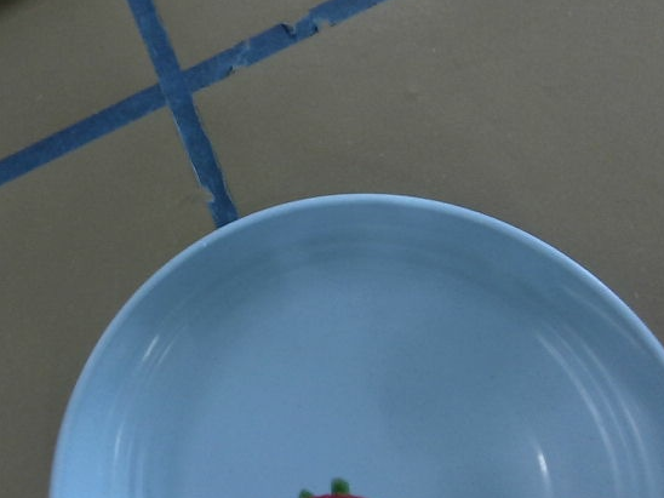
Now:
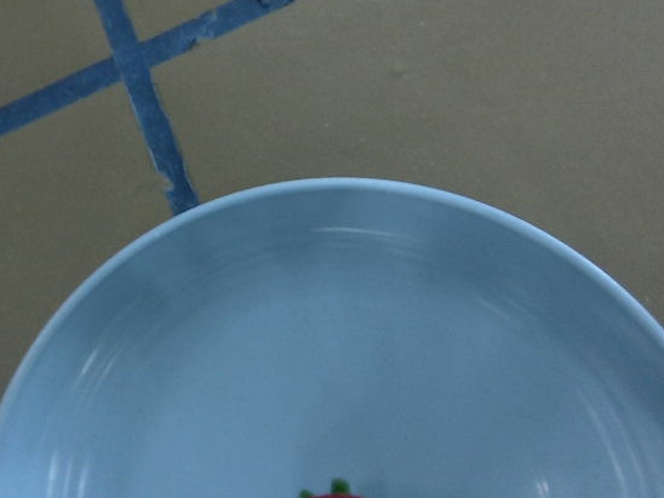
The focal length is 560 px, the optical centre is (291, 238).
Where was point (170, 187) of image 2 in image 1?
[211, 198]
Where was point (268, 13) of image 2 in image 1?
[295, 43]
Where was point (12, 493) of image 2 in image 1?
[85, 464]
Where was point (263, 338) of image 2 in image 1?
[295, 331]
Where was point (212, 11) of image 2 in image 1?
[246, 41]
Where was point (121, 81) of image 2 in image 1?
[167, 106]
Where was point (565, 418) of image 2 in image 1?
[561, 401]
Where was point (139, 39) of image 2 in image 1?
[182, 68]
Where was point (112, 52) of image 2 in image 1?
[158, 80]
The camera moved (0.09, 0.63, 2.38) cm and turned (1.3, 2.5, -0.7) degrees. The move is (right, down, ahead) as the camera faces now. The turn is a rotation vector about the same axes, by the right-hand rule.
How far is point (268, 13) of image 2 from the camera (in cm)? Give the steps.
In image 1: (295, 43)
Lens distortion: small
Without the rotation = (295, 43) rotated by (-1.3, -2.5, 0.7) degrees = (273, 57)
Parallax in y = 57 - 13 = 44 px
Pixels from centre = 57 - 238 = -181 px
Depth = (focal length * move down - pixels from centre * move ahead) / parallax = (560 * 0.63 - (-181) * 2.38) / 44 = (352.8 - (-430.78)) / 44 = 783.58 / 44 = 17.8 cm
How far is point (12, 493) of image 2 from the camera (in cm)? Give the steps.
In image 1: (85, 464)
Lens distortion: small
Without the rotation = (85, 464) rotated by (-1.3, -2.5, 0.7) degrees = (52, 480)
Parallax in x = 52 - 12 = 40 px
Pixels from centre = 52 - 291 = -239 px
Depth = (focal length * move right - pixels from centre * move ahead) / parallax = (560 * 0.09 - (-239) * 2.38) / 40 = (50.4 - (-568.82)) / 40 = 619.22 / 40 = 15.5 cm
